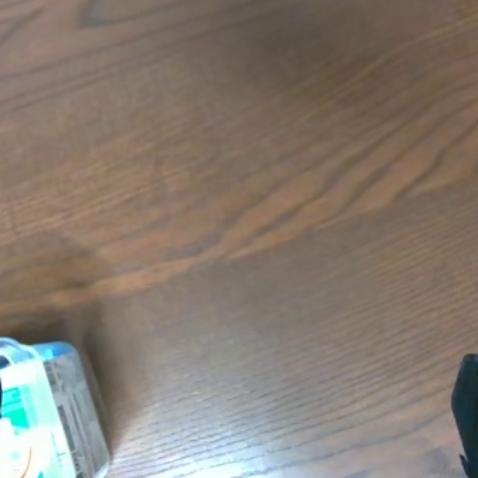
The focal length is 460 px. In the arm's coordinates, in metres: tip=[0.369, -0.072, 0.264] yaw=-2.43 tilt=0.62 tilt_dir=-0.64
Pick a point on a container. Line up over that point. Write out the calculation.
Container: at (50, 444)
Where the gripper would land: (279, 326)
Gap right in the image: about -0.160 m
Gap up in the image: about -0.083 m
Image right, in the arm's axes = (cos(yaw), sin(yaw)) = (cos(-2.43), sin(-2.43)) = (-0.757, -0.653)
Image up, in the arm's axes = (-sin(yaw), cos(yaw)) = (0.653, -0.757)
Move = gap right * image right + gap up * image up = -0.160 * (-0.757, -0.653) + (-0.083) * (0.653, -0.757) = (0.067, 0.167) m
Goal = tip + move = (0.369, -0.072) + (0.067, 0.167) = (0.436, 0.095) m
Length of the move = sqrt(0.067^2 + 0.167^2) = 0.180 m
Already lined up (within 0.02 m)? 0.180 >= 0.02, so no
